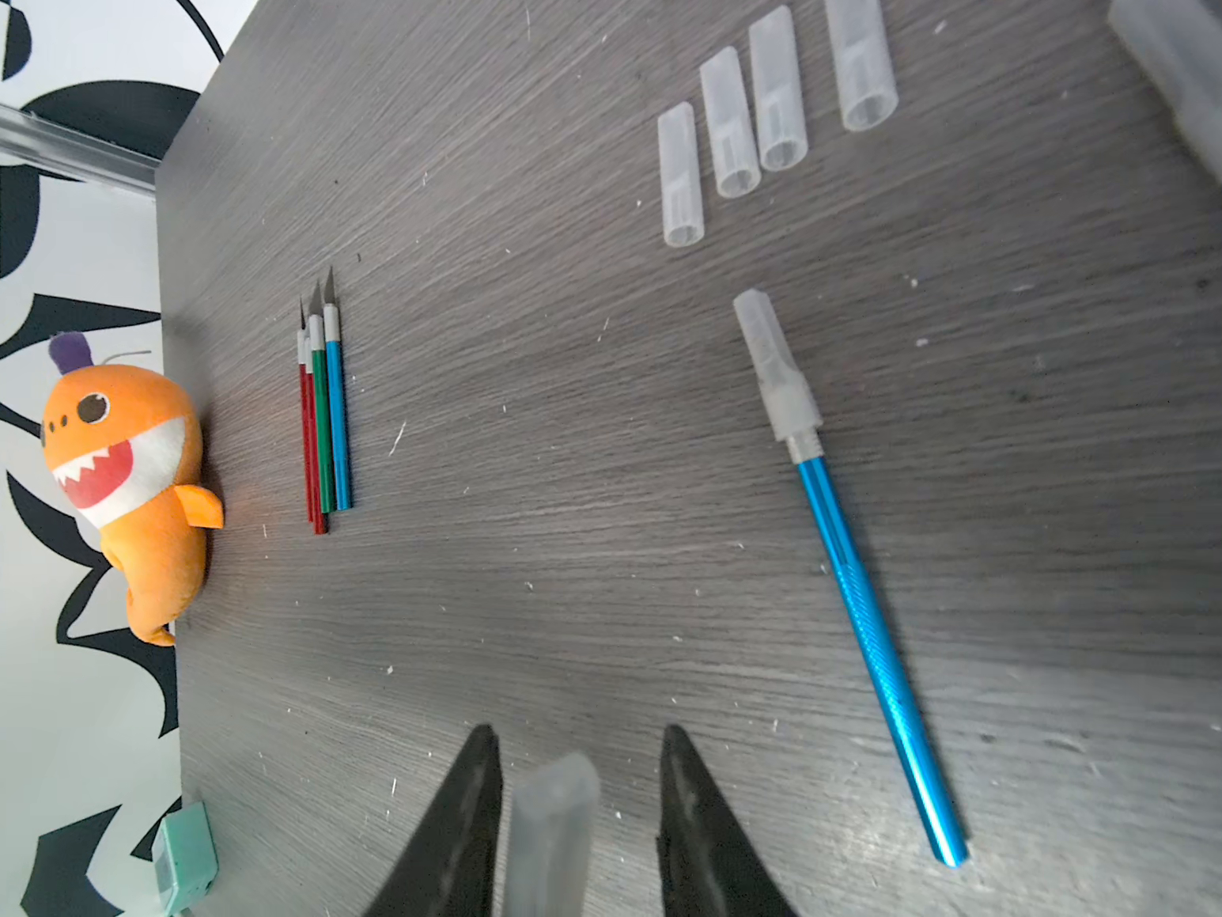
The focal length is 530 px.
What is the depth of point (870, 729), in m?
0.141
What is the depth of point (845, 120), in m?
0.140
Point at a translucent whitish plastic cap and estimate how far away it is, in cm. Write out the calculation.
Pixel: (727, 114)
Endpoints: (716, 55), (740, 194)
Size in the image = √((740 − 716)² + (194 − 55)²) = 141 px
Real size ≈ 4.3 cm
Distance from the camera = focal length × real size / size in the image = 530 × 4.3 / 141 = 16.2 cm
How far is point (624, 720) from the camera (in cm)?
19.0
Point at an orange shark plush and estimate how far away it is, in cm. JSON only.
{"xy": [120, 430], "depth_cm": 41.8}
